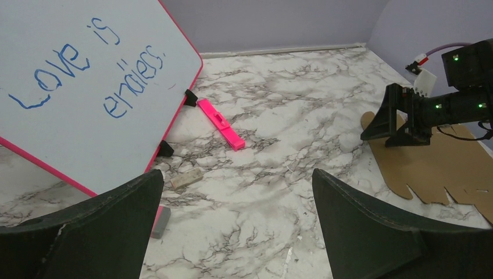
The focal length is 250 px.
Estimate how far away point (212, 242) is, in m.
0.384
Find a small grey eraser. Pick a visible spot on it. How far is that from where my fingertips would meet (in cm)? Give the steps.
Where the fingertips would meet: pixel (236, 174), depth ≈ 14.9 cm
Small grey eraser: pixel (162, 221), depth ≈ 37.2 cm
Ahead = object depth - fingertip depth = 37.2 - 14.9 = 22.3 cm
Right of the fingertips ≈ -12.1 cm
Down from the fingertips ≈ 9.8 cm
Total distance = √(ahead² + right² + down²) = √(22.3² + (-12.1)² + 9.8²) = 27.2 cm
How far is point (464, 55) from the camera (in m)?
0.394
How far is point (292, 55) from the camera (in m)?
0.797
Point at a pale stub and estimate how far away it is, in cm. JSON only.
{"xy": [186, 177], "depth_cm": 43.7}
